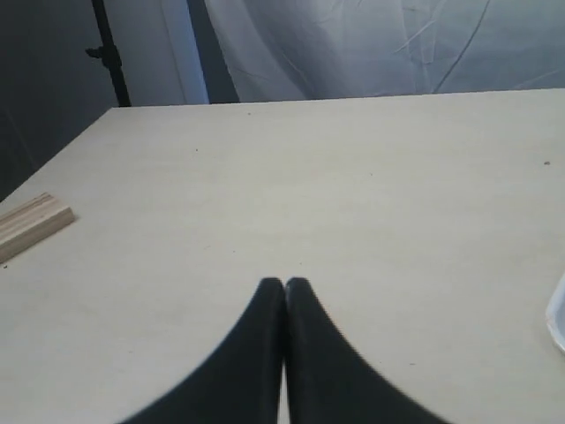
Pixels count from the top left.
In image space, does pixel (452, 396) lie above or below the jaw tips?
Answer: Below.
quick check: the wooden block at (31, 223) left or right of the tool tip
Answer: Left.
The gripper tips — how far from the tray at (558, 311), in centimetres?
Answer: ~25.8 cm.
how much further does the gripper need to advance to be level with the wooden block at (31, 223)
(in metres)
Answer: ~0.293 m.
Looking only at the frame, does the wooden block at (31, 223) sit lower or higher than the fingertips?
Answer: Higher.
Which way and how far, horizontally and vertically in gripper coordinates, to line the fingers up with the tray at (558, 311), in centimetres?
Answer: Right: 18.4 cm, down: 10.6 cm.
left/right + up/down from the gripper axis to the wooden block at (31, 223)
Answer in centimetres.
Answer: Left: 24.8 cm, down: 10.9 cm.
